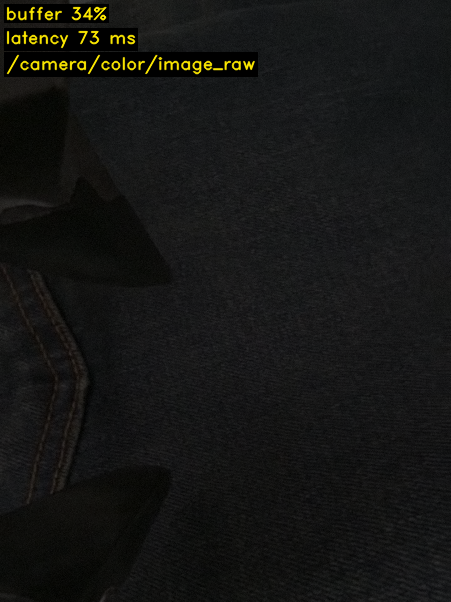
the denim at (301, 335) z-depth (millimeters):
119
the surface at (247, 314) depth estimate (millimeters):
122
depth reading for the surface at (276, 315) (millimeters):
122
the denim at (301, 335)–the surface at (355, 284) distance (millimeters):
23
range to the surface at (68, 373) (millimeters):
116
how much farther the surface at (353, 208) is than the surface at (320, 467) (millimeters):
30
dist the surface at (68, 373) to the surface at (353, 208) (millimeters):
102
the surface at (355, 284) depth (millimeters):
123
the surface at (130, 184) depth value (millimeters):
142
